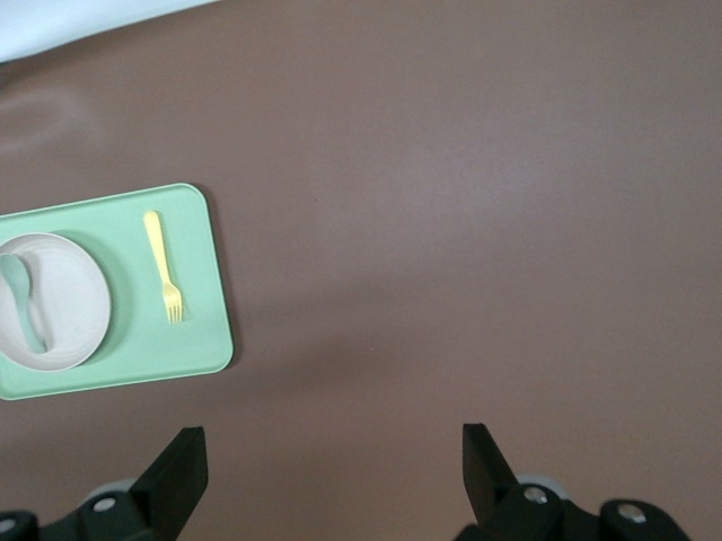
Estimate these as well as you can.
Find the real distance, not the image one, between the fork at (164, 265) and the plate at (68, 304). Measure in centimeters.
Around 15.7 centimetres, point to point.
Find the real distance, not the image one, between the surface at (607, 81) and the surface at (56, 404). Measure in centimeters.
Around 88.0 centimetres, point to point.
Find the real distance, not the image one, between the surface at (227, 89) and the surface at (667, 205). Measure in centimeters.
Around 58.9 centimetres, point to point.
